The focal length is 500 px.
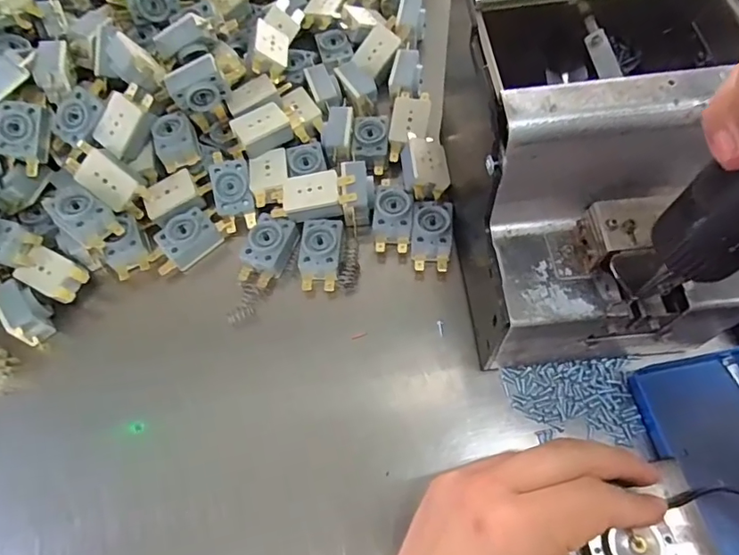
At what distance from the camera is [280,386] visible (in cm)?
31.1

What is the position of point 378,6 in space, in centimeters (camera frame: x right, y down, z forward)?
(0.8, -23.2, 42.9)

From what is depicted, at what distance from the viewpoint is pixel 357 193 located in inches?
13.27

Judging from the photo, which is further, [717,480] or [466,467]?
[717,480]

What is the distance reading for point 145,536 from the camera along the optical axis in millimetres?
273

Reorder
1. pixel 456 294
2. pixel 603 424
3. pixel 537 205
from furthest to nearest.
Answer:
pixel 456 294, pixel 603 424, pixel 537 205

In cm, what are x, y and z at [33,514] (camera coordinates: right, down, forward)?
(-19.0, 13.4, 28.2)

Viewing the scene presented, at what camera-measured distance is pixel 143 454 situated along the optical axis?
0.295m

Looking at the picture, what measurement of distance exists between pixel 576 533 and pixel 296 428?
0.162 metres

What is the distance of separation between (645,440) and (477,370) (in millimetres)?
97

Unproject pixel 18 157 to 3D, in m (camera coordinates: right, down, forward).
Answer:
(-0.242, -0.083, 0.344)

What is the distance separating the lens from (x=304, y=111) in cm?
37.6

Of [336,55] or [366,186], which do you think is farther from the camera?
[336,55]

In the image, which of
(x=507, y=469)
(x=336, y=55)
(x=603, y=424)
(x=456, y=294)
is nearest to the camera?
(x=507, y=469)

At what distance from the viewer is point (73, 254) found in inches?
13.19

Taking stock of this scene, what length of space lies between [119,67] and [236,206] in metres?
0.123

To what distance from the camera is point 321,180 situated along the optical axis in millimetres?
335

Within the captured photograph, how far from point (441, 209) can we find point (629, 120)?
0.479 feet

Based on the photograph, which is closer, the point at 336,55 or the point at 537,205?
the point at 537,205

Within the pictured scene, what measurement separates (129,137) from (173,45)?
3.05 inches

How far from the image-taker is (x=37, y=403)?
317 mm

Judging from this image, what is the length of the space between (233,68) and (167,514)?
302 millimetres

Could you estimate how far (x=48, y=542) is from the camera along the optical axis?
27.5cm
